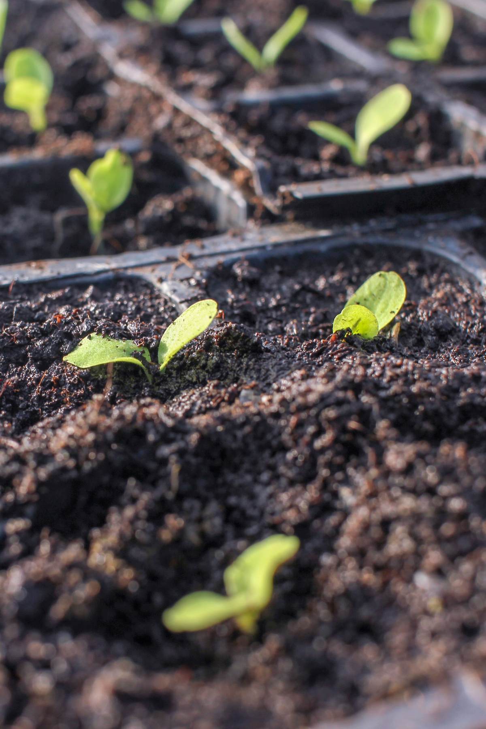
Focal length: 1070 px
Along its longest axis, the green seedling sprout at [140, 354] measures 2.5 cm.
